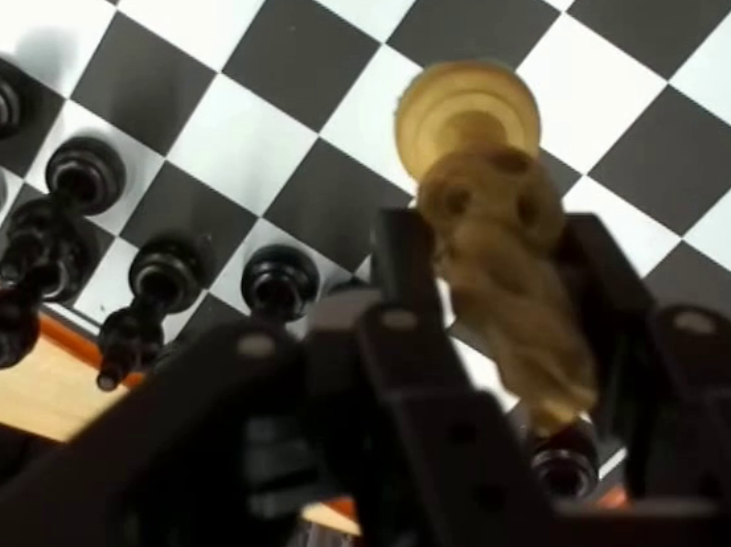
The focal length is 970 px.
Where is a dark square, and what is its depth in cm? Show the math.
Position in the image: (678, 159)
Opposite edges: (636, 207), (717, 118)
Apparent size = √((717 - 636)² + (207 - 118)²) = 120 px
Physical size ≈ 3.8 cm
Distance = focal length × physical size / apparent size = 970 × 3.8 / 120 = 30.7 cm
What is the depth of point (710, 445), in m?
0.102
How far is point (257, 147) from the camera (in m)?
0.329
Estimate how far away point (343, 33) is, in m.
0.306
